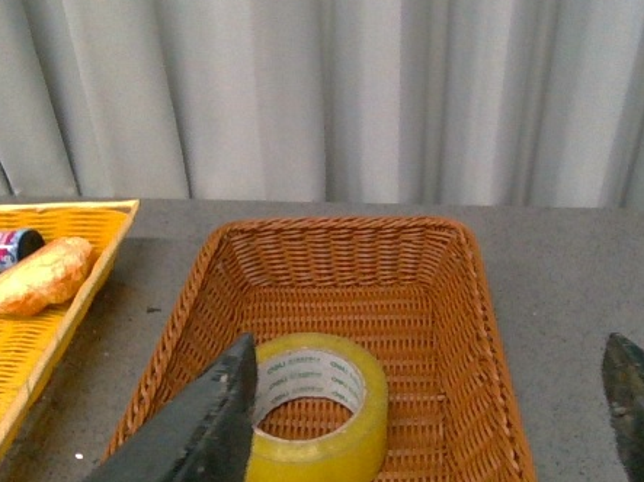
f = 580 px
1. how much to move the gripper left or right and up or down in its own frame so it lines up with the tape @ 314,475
1.6 inches to the left and 8.8 inches down
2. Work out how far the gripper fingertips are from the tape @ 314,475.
roughly 10.4 inches
